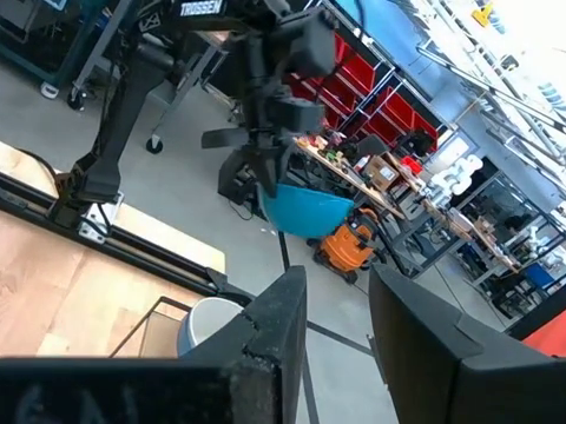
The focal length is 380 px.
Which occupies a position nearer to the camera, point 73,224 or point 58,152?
point 73,224

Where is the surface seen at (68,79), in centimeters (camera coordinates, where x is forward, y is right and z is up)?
(275.6, -151.7, 94.1)

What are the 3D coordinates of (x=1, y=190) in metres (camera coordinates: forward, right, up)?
(0.718, -0.518, 0.040)

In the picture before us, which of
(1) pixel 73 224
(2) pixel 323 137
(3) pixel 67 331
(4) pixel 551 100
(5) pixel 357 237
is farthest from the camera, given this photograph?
(4) pixel 551 100

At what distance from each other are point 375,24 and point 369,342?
4011mm

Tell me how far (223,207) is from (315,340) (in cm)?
128.3

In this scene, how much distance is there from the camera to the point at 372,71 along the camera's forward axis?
4.61 m

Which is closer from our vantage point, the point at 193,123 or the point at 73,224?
the point at 73,224

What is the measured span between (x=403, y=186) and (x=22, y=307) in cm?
366.4

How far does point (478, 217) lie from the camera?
18.362 feet

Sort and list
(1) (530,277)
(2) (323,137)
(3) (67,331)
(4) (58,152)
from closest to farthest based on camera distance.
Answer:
(3) (67,331) < (4) (58,152) < (2) (323,137) < (1) (530,277)

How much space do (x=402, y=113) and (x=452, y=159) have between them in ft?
5.39

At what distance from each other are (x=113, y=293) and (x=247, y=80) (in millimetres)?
497

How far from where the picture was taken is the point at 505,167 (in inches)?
216.68

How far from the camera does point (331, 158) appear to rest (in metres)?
3.48

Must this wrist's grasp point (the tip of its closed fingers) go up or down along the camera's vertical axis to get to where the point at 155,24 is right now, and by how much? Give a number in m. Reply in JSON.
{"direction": "up", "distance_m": 0.311}

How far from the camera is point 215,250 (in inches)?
41.29

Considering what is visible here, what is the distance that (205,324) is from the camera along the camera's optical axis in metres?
0.56

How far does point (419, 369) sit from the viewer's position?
2.78 inches

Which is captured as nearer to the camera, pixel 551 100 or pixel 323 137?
pixel 323 137

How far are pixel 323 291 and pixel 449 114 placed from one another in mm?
3758

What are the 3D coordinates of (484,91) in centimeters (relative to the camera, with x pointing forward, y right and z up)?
(513.1, 277.3, 166.6)

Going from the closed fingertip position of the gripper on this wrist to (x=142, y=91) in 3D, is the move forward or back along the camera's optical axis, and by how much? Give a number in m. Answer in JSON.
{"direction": "forward", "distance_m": 0.551}

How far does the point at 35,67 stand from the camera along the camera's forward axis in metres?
2.56

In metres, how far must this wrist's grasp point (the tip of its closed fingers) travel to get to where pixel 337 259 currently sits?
3.41

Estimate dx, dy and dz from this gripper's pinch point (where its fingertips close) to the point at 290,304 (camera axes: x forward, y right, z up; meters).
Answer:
(-0.030, -0.013, 0.000)

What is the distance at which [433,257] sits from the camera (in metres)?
4.16
